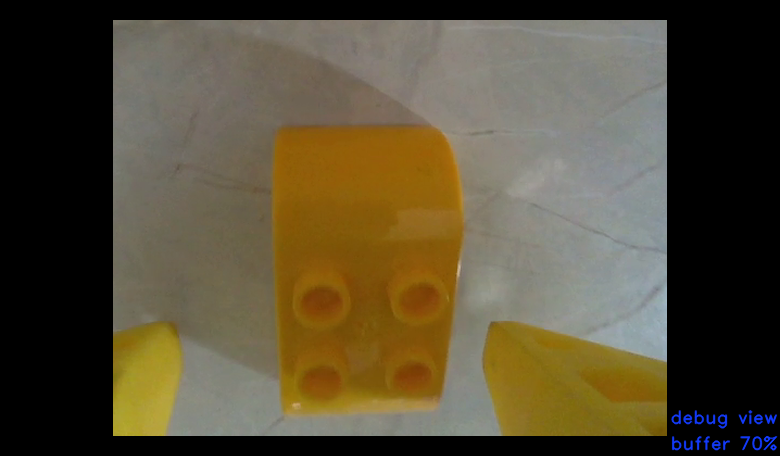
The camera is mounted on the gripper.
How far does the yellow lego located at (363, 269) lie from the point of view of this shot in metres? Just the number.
0.071
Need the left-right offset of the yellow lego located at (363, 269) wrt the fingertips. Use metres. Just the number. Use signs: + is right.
0.005
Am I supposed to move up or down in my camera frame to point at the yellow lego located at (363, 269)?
up
